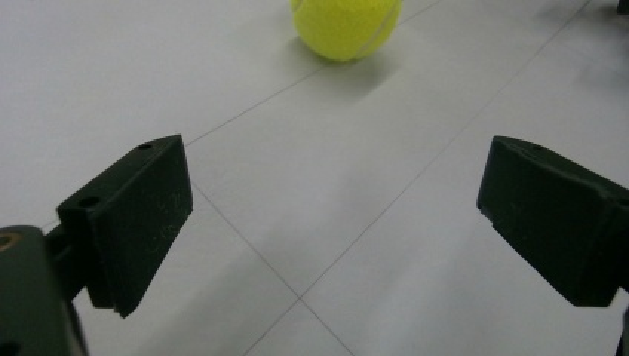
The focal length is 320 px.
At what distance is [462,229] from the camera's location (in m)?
0.16

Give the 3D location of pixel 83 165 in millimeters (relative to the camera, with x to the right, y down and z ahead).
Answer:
(-107, -6, 148)

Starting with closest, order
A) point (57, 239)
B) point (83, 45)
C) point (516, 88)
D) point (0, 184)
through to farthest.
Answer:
point (57, 239)
point (0, 184)
point (83, 45)
point (516, 88)

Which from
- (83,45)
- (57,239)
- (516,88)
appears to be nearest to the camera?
(57,239)

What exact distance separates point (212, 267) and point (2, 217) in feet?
0.29

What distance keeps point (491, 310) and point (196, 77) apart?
0.633ft

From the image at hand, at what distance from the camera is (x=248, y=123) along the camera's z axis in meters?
0.17

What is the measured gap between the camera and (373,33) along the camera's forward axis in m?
0.18

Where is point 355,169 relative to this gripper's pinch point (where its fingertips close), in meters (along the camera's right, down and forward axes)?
(0.016, 0.000, 0.059)

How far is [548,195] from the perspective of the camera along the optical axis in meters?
0.07

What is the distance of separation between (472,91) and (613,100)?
115 mm

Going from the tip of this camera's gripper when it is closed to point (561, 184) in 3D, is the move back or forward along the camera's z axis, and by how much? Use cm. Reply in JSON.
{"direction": "back", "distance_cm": 3.9}

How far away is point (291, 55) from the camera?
21.2cm

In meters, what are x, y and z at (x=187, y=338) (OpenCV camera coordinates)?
(-0.045, 0.057, 0.114)

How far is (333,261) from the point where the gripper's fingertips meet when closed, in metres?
0.05

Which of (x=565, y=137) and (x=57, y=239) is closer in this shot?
(x=57, y=239)

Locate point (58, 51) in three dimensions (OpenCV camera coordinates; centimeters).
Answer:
(-15.0, -7.5, 18.8)

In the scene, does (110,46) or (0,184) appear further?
(110,46)

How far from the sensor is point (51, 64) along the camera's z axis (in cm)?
18.1

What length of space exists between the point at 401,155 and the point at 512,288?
82 millimetres

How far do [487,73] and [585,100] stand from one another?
7.4 centimetres

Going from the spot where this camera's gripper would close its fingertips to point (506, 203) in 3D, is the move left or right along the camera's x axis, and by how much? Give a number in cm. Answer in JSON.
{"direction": "right", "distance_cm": 4.5}

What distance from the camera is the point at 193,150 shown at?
0.524 feet

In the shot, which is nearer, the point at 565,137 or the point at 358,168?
the point at 358,168

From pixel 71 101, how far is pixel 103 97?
15mm

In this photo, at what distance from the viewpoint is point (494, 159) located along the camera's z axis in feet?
0.28

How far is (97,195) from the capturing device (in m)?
0.06
